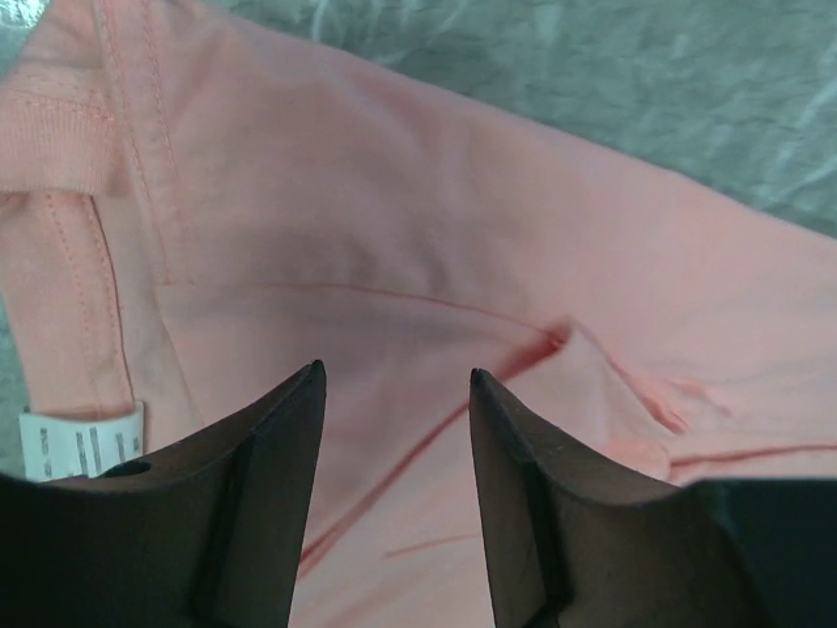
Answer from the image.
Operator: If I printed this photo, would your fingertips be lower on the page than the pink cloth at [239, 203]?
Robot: Yes.
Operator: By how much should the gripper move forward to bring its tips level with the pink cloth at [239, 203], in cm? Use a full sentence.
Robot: The gripper's remaining advance to be level with the pink cloth at [239, 203] is 3.1 cm.
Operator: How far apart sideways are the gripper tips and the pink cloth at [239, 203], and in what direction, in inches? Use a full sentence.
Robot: Seen from the wrist camera, the pink cloth at [239, 203] is offset from the fingertips by 1.7 in left.
